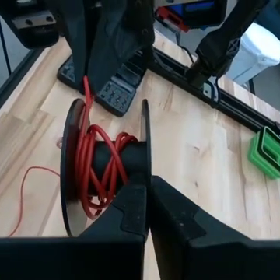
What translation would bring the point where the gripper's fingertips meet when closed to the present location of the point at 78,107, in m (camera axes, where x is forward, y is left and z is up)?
(0.015, 0.034, 0.035)

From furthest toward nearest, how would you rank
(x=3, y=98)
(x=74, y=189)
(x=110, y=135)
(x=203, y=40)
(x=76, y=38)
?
1. (x=203, y=40)
2. (x=110, y=135)
3. (x=3, y=98)
4. (x=76, y=38)
5. (x=74, y=189)

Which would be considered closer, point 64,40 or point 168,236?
point 168,236

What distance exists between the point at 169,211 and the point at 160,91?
22.92 inches

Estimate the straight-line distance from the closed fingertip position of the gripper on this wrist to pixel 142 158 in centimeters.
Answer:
1.3

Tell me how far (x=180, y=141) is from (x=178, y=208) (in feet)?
1.686

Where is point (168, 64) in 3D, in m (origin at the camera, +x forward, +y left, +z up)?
(0.691, -0.076, 0.206)

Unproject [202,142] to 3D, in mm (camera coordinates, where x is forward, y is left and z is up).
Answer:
(619, -150, -7)

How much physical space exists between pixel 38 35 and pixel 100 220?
220 mm

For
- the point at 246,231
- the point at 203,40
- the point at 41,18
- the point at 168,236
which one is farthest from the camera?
the point at 203,40

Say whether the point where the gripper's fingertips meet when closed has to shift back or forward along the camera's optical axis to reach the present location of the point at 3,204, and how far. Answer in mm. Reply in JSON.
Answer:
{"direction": "forward", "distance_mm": 223}

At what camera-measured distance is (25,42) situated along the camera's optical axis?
0.230 meters

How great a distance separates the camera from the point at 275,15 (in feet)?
8.200

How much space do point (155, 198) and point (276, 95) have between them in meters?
3.300

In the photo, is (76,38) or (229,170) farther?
(229,170)

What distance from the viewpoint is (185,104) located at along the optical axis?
66.1 centimetres

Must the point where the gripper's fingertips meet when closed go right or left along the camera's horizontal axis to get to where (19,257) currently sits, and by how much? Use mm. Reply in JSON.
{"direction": "left", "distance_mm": 20}

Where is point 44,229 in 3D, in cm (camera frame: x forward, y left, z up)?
(34.5, 13.5, -12.6)

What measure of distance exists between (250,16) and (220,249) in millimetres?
599

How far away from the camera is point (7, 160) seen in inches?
14.31

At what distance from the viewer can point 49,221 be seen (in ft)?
1.160

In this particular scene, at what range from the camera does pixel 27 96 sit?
1.427 feet

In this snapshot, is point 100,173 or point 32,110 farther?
point 32,110

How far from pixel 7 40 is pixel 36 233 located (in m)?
1.441

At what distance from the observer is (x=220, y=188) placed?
572mm

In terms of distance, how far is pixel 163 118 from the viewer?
59.0 centimetres

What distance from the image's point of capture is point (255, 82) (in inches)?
112.30
